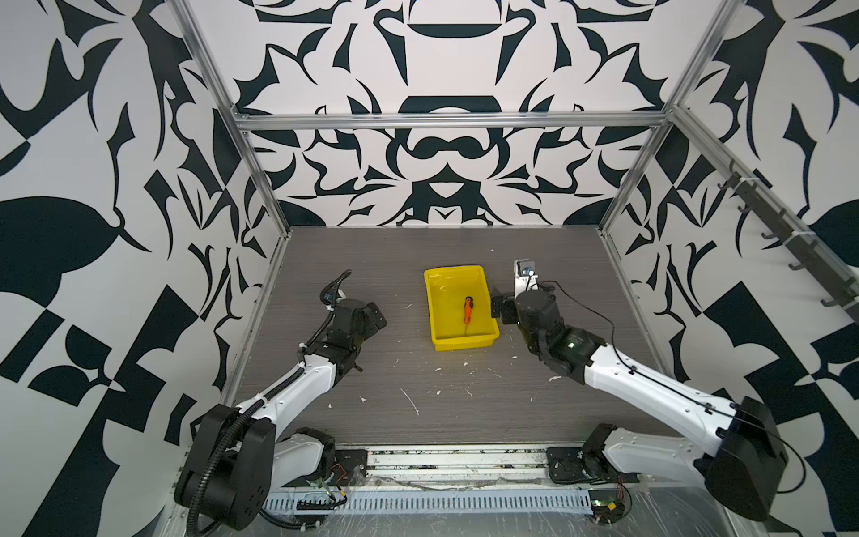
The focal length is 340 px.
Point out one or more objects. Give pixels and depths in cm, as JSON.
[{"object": "black corrugated cable hose", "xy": [299, 364], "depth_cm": 57.9}]
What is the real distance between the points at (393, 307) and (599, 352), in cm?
61.6
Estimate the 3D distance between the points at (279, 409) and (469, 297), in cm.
63.7
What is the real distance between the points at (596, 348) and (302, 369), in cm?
48.2
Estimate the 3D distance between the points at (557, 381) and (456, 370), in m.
0.262
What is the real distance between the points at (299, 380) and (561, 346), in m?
0.438
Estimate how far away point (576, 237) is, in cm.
123.2
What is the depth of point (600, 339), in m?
0.571
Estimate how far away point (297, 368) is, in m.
0.563
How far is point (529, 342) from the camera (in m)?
0.622
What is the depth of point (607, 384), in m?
0.530
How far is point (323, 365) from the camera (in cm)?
58.8
